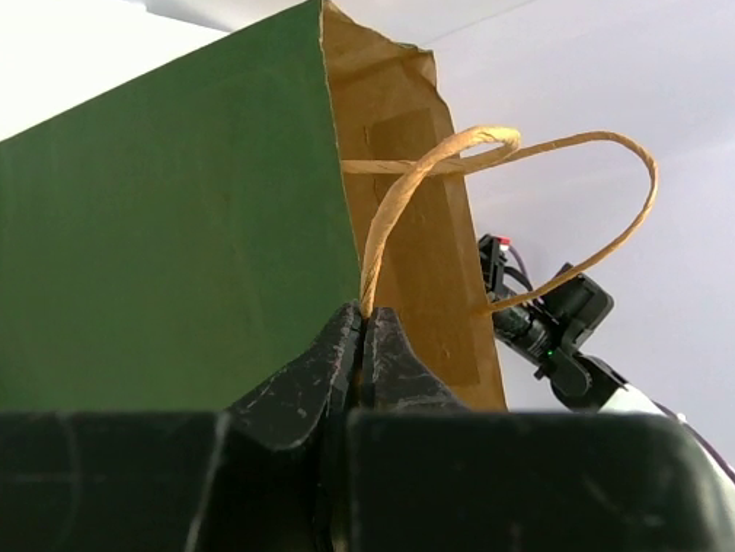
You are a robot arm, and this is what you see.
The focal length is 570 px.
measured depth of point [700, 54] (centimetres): 65.2
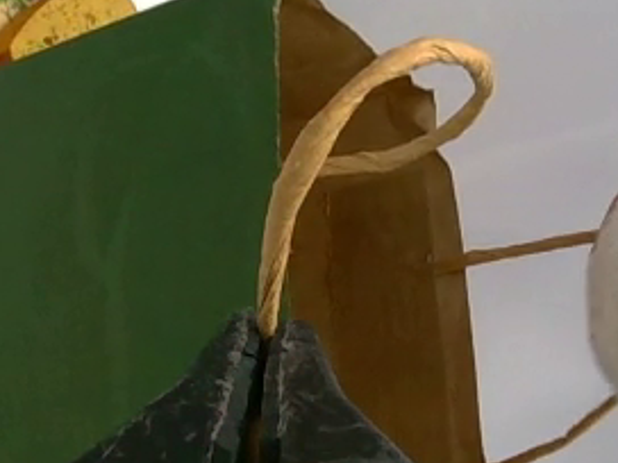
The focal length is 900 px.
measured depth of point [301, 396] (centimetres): 10.5
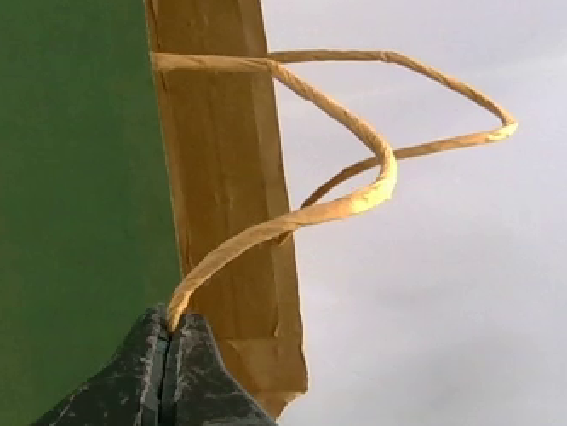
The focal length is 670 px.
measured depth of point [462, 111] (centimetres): 78.7
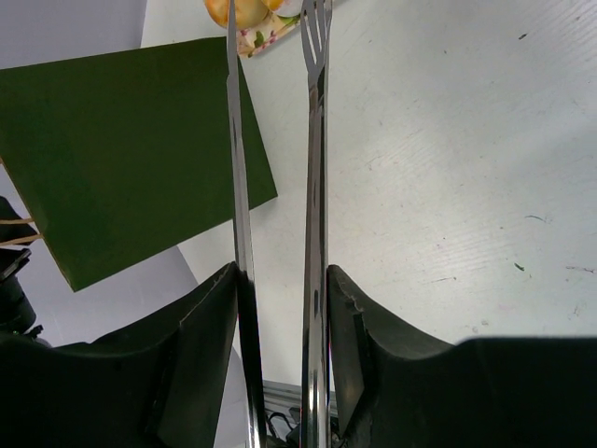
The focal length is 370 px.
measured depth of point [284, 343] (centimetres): 70.9
